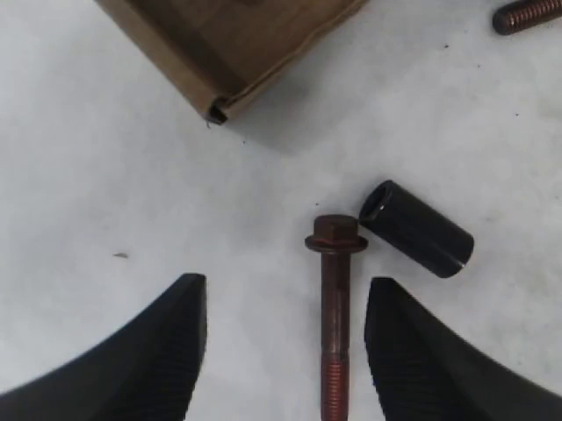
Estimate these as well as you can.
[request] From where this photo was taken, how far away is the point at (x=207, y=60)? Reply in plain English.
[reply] The depth is 5.8 inches.
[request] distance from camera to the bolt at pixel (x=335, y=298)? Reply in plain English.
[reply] Estimated at 5.9 inches.
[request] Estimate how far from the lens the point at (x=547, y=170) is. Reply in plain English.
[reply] The depth is 6.4 inches.
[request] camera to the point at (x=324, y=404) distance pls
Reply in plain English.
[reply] The depth is 6.2 inches.
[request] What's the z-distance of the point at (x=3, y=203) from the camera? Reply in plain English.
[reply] 5.9 inches or so.
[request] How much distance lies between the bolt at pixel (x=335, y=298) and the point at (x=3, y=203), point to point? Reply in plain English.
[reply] It's about 4.7 inches.
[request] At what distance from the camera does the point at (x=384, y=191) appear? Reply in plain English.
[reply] Roughly 5.8 inches from the viewpoint.
